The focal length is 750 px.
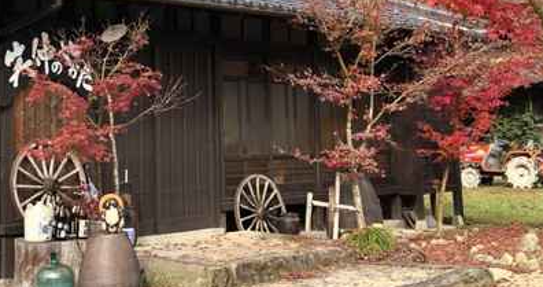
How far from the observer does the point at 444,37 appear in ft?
46.1

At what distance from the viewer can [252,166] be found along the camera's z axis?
42.5 ft

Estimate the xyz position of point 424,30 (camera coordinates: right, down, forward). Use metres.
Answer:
(2.60, -1.91, 12.88)

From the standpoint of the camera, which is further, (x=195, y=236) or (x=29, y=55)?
(x=195, y=236)

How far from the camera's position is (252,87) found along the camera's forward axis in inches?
520

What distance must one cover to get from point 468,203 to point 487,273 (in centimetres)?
1305

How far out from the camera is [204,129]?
12.3 meters

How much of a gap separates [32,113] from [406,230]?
8.13 metres

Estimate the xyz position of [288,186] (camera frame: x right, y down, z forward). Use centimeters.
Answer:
(31, 76, 1349)

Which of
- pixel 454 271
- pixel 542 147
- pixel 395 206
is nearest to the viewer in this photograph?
pixel 454 271

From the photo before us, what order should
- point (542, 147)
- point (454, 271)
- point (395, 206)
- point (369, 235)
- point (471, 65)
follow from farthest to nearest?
1. point (542, 147)
2. point (395, 206)
3. point (471, 65)
4. point (369, 235)
5. point (454, 271)

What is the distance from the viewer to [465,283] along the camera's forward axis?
9.10 meters

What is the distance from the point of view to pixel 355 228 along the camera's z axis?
1227 centimetres

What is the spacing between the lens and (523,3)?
492 centimetres

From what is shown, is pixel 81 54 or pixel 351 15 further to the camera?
pixel 351 15

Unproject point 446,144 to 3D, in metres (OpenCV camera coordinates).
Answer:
(3.08, 0.03, 13.37)

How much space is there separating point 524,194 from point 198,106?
16108 mm

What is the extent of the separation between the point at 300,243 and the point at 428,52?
5.49 m

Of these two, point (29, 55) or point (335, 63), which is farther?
point (335, 63)

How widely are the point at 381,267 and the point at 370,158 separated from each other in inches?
89.0

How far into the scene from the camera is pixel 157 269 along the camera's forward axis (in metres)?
8.85

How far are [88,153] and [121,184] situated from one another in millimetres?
1748

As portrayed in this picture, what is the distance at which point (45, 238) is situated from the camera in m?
8.91
